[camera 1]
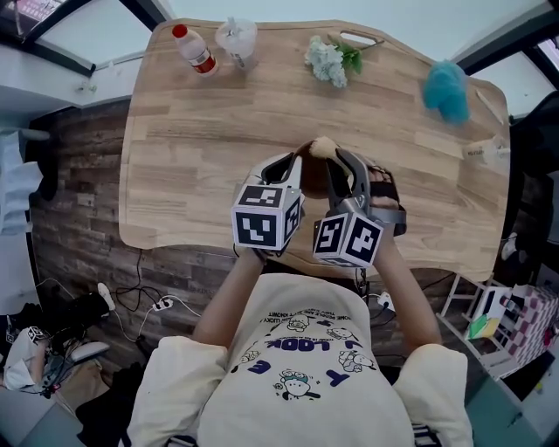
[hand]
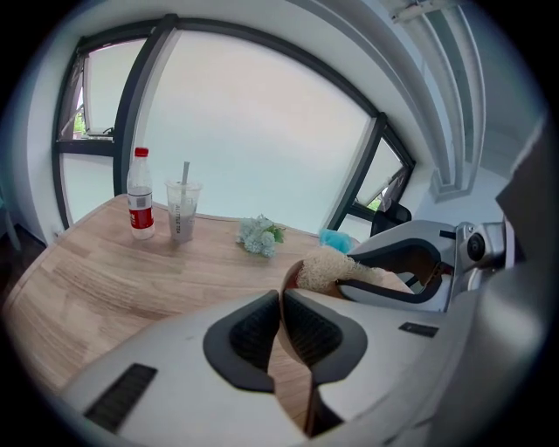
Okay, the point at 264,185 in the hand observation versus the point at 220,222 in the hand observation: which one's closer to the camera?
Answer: the point at 220,222 in the hand observation
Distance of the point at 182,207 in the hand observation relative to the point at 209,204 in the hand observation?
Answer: around 0.598 m
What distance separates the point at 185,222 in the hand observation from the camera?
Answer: around 0.280 m
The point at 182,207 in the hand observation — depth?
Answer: around 0.258 m
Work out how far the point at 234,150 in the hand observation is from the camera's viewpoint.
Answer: around 0.701 m
